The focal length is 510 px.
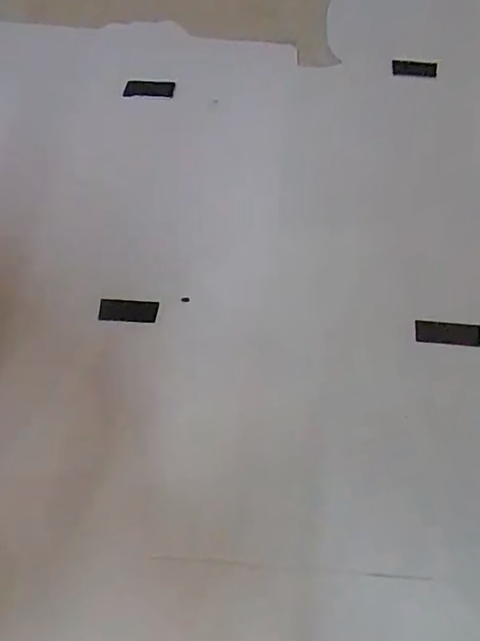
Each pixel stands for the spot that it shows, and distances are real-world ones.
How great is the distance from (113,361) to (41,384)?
2.95 inches

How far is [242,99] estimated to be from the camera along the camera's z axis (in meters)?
0.639

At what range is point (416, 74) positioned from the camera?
66.7cm

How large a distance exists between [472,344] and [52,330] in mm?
439

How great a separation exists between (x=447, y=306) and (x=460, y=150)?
0.860 feet

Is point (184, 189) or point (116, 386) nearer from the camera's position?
point (116, 386)

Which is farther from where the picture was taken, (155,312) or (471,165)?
(471,165)

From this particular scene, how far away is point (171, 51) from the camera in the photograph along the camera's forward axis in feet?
2.157

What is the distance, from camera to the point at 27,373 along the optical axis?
1.688 feet

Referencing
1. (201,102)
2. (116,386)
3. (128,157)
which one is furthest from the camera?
(128,157)

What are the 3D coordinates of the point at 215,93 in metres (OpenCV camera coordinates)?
(-0.031, -0.282, 0.626)

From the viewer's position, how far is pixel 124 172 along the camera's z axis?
0.720m

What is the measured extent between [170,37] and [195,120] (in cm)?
12.4

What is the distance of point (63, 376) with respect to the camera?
1.690 ft

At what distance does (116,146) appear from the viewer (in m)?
0.698

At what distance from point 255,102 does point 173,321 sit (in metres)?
0.317

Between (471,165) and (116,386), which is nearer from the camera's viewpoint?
(116,386)

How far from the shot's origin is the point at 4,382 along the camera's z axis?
50.9cm

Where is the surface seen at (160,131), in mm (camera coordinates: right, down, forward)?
(-105, -248, 665)

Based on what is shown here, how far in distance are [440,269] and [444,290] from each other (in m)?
0.023

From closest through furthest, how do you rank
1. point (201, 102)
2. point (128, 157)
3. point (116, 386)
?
point (116, 386) < point (201, 102) < point (128, 157)

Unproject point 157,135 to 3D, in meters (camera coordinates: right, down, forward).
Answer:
(-0.109, -0.245, 0.668)

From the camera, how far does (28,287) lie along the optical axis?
0.538m
